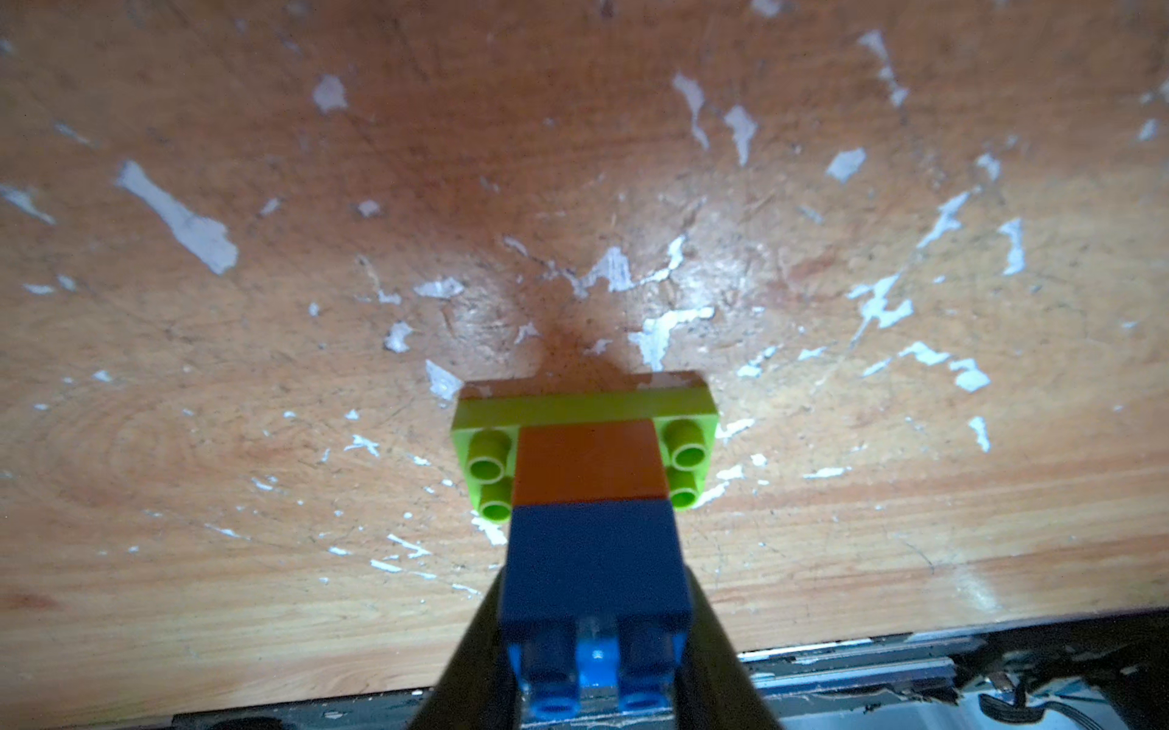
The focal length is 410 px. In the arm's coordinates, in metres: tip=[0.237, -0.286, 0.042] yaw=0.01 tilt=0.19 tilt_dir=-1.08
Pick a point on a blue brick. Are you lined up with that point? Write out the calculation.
Blue brick: at (592, 562)
Where the gripper would land: (581, 472)
Gap right in the picture ≈ -0.001 m
Gap up in the picture ≈ 0.027 m, ignoring height (the point only appears below the landing spot because of the viewpoint)
Picture right, in the arm's axes = (cos(yaw), sin(yaw)) = (cos(0.01), sin(0.01)) = (1.000, 0.010)
Picture up, in the arm's axes = (-sin(yaw), cos(yaw)) = (-0.010, 1.000)
Move = gap right × picture right + gap up × picture up = -0.001 × (1.000, 0.010) + 0.027 × (-0.010, 1.000) = (-0.001, 0.027) m
Goal = tip + move = (0.237, -0.286) + (-0.001, 0.027) = (0.236, -0.259) m
Distance to move = √((-0.001)² + 0.027²) = 0.027 m
Lined up (within 0.02 m)? 0.027 ≥ 0.02, so no
